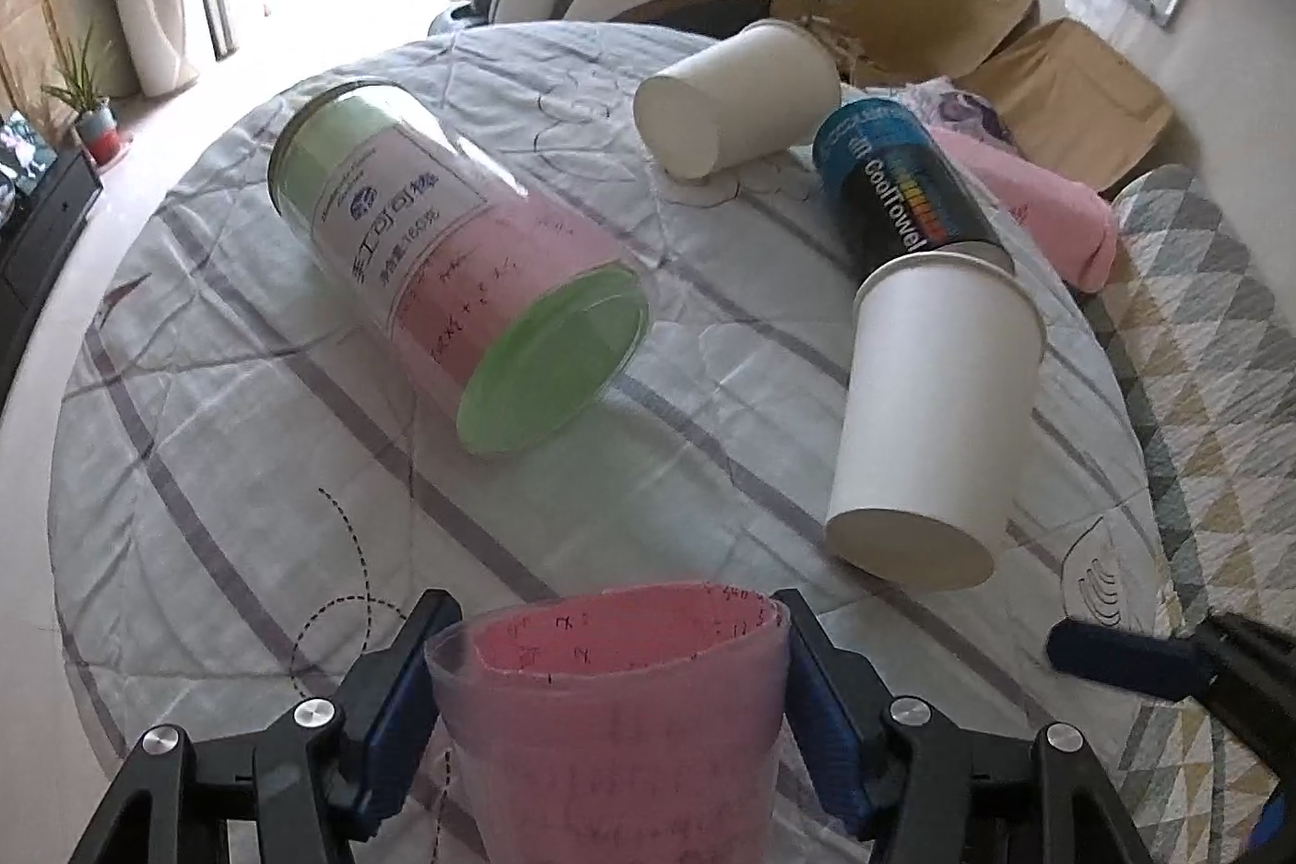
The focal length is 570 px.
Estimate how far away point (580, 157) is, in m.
0.239
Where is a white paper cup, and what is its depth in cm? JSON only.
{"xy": [935, 418], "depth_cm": 13.3}
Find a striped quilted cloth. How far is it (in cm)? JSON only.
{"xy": [253, 418], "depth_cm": 15.8}
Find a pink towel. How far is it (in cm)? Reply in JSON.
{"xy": [1045, 206], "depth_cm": 68.7}
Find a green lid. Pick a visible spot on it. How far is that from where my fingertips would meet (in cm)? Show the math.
Where the fingertips would meet: at (607, 600), depth ≈ 13.1 cm
Green lid: at (555, 361), depth ≈ 14.0 cm
Ahead = object depth - fingertip depth = 14.0 - 13.1 = 0.9 cm
Right of the fingertips ≈ -1.3 cm
Down from the fingertips ≈ -5.7 cm
Straight-line distance = √(ahead² + right² + down²) = √(0.9² + (-1.3)² + (-5.7)²) = 5.9 cm
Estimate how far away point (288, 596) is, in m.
0.136
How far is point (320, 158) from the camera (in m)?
0.141
